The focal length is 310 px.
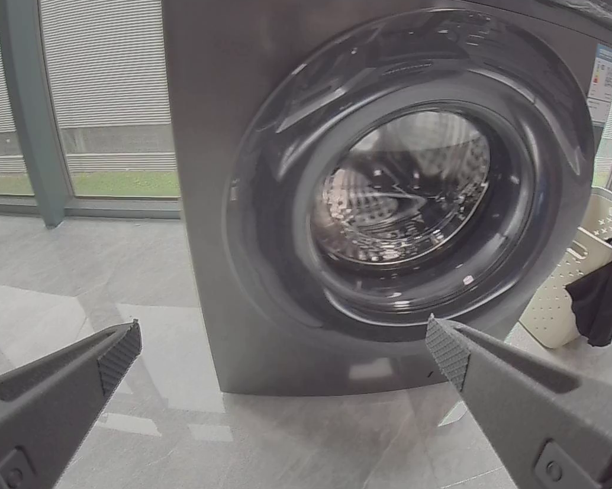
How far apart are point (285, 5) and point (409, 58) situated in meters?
0.122

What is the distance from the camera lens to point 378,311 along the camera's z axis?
1.495ft

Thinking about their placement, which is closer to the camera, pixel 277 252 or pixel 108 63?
pixel 277 252

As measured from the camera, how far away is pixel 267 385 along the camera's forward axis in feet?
1.958

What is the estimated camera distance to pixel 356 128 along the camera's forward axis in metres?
0.283

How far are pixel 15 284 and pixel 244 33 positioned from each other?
3.526ft

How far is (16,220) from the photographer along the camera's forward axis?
1.012 metres

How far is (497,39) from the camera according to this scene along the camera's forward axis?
0.224 metres

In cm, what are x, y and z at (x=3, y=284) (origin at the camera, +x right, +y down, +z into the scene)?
(-96.1, 19.0, 74.1)

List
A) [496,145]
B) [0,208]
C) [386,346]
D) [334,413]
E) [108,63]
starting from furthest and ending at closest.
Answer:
[0,208], [108,63], [334,413], [386,346], [496,145]

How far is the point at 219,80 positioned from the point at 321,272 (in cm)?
26.1

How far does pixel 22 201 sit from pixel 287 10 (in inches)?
58.40

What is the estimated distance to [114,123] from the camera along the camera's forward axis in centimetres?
93.7

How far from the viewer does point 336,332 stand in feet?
1.501

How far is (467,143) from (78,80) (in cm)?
120.8

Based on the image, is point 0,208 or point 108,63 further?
point 0,208

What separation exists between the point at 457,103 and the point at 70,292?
1041mm

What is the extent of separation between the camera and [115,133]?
3.152 feet

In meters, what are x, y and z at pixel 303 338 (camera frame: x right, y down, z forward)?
(-0.003, 0.137, 0.452)

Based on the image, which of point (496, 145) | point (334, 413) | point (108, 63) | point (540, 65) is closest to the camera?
point (540, 65)

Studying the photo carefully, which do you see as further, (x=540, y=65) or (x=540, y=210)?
(x=540, y=210)

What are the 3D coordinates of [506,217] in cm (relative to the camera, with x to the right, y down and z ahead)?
(27.6, -2.5, 38.7)

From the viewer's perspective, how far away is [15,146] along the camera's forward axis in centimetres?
91.1
